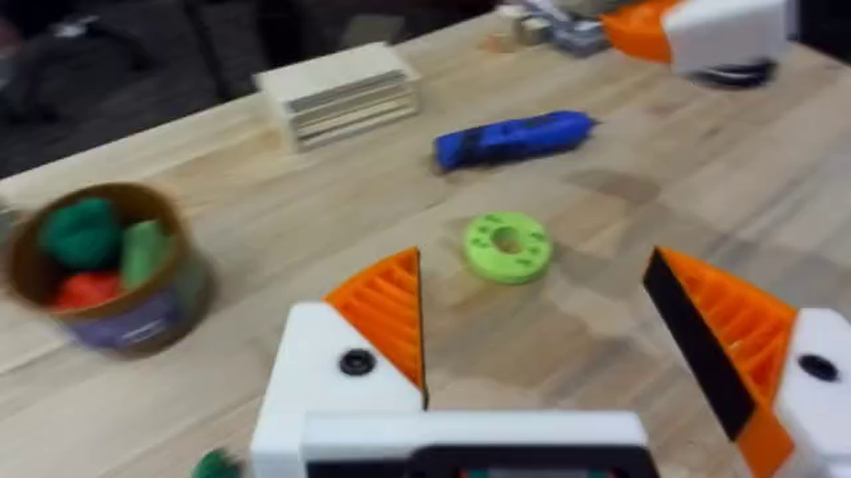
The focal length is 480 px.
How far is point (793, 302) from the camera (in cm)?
49.1
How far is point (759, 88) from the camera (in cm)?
72.4
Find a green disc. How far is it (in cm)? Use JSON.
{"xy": [507, 239], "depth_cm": 52.7}
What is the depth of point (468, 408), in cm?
41.9
